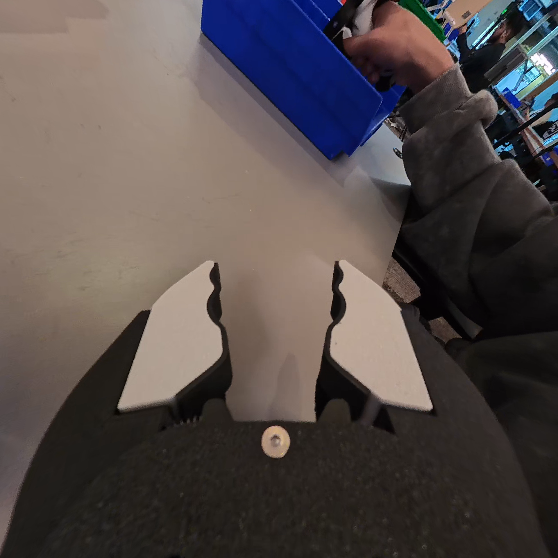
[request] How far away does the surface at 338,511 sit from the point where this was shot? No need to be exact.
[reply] 0.04 m, roughly.
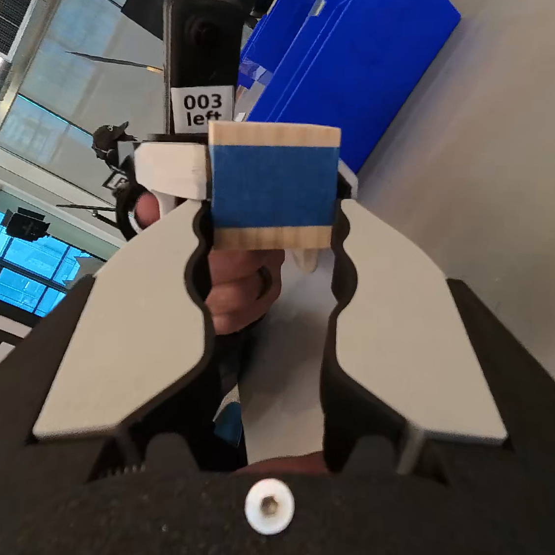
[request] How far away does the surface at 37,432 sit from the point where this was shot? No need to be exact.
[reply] 0.06 m, roughly.
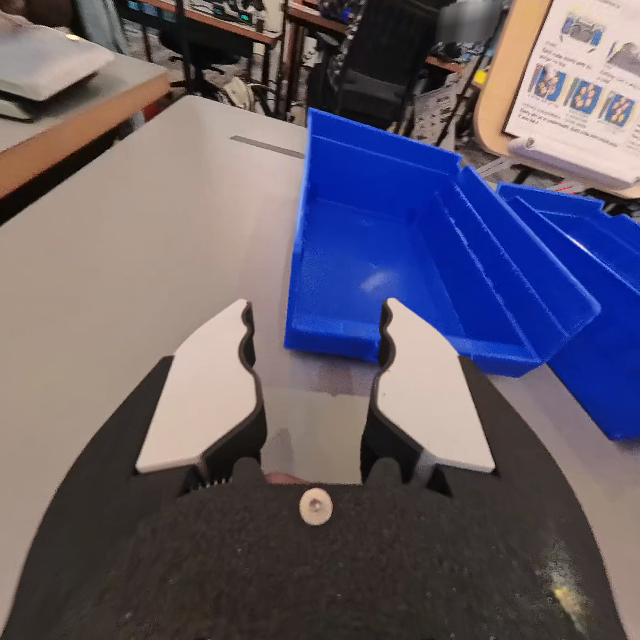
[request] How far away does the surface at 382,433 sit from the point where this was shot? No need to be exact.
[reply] 0.07 m, roughly.
